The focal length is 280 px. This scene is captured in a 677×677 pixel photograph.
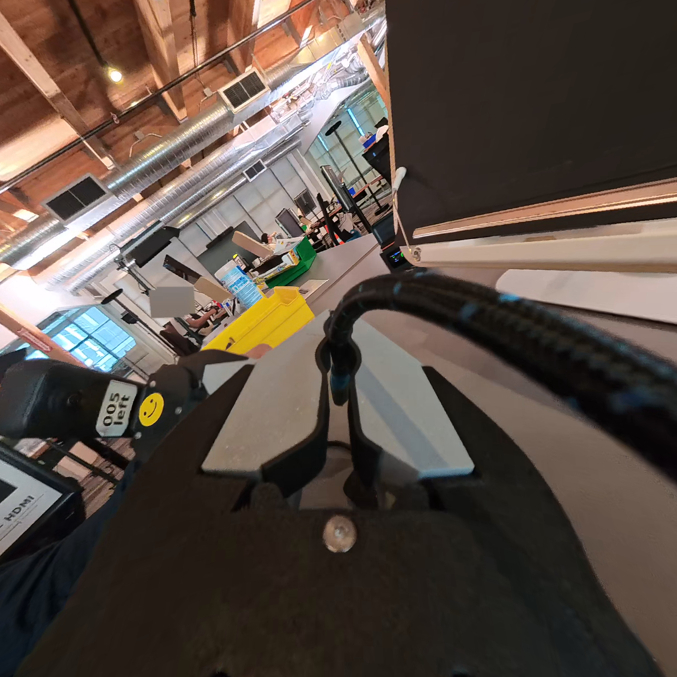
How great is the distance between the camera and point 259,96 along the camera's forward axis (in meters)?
4.127

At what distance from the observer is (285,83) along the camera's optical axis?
4.393 meters

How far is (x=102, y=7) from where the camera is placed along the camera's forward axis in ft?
8.721

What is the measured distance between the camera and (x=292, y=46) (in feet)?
15.922

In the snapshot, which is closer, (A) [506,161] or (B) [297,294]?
(A) [506,161]

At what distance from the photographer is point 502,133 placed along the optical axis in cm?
16.8

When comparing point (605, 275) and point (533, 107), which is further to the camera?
point (605, 275)

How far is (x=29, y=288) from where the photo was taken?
16.025 feet

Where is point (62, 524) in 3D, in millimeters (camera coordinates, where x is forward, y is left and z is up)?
(645, 626, -423)

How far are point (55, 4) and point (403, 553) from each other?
14.400ft

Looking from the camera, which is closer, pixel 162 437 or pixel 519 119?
pixel 519 119

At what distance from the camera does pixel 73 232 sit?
3751 millimetres

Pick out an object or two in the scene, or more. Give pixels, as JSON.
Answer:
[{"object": "braided cable", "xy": [531, 329]}]

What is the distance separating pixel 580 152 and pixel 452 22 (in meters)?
0.140

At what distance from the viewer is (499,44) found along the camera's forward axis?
0.161 metres

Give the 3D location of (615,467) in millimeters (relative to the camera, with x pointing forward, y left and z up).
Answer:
(136, -133, -62)

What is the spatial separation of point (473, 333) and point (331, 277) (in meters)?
0.795

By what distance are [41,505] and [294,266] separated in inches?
38.61
